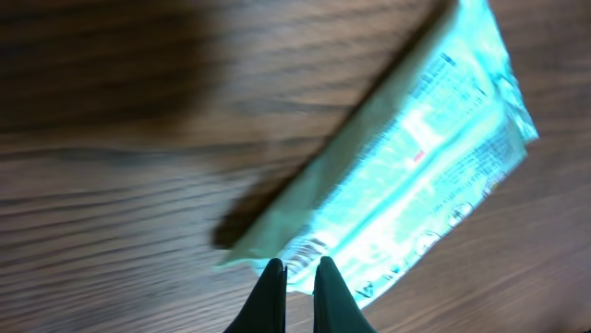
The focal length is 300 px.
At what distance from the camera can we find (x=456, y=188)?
0.119 metres

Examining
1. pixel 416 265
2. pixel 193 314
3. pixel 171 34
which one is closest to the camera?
pixel 171 34

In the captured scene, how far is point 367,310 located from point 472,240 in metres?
0.080

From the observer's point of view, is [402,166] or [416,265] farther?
[416,265]

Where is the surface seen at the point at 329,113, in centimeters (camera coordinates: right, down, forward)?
(1.2, -2.0, 11.1)

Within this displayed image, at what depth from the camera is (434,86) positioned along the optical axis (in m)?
0.095

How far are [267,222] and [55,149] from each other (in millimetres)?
71

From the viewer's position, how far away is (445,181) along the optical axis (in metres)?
0.115

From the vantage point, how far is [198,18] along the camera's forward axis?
83mm

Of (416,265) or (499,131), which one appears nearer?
(499,131)

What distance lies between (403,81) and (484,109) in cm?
3.0

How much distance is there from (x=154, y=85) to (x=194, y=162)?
0.091 feet

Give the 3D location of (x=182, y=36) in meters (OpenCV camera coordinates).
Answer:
(-0.032, -0.037, 0.084)

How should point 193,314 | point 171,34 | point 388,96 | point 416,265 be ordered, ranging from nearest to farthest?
point 171,34, point 388,96, point 193,314, point 416,265

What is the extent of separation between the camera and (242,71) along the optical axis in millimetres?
94

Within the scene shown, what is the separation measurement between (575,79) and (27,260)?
248mm

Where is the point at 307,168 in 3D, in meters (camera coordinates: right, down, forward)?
(0.004, 0.001, 0.119)

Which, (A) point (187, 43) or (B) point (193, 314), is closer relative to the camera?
(A) point (187, 43)

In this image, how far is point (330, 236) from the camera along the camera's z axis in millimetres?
109

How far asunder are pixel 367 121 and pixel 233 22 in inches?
2.15

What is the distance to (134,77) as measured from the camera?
8.4 cm

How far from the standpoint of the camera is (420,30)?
0.108 metres

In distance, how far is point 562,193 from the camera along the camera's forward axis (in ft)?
0.662
